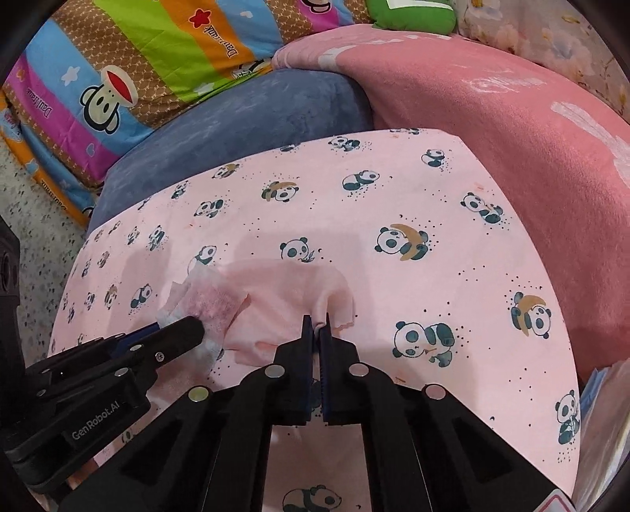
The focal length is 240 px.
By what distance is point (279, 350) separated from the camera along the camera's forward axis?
94mm

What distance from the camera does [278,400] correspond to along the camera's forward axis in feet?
0.229

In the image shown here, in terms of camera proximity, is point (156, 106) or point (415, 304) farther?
point (156, 106)

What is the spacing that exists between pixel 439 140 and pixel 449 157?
3.5 cm

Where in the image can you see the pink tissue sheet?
[284,291]

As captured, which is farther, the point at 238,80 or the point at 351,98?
the point at 238,80

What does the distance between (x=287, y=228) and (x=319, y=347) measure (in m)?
0.104

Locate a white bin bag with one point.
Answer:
[602,433]

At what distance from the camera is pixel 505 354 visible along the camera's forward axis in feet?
0.325

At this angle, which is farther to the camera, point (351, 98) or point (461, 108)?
point (351, 98)

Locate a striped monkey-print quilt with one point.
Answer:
[138,59]

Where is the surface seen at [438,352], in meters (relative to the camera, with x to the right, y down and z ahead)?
(0.065, 0.046, 0.112)

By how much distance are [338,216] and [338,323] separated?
0.081m

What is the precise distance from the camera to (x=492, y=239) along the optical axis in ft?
0.450

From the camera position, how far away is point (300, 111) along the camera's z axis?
42.4 centimetres

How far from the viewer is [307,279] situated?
147 mm

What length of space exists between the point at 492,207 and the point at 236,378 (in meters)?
0.218

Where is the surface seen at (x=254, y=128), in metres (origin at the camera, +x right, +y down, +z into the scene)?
(-0.119, -0.265, 0.411)

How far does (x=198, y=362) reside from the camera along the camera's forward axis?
138 mm

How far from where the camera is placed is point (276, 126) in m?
0.424

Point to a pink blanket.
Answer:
[512, 130]
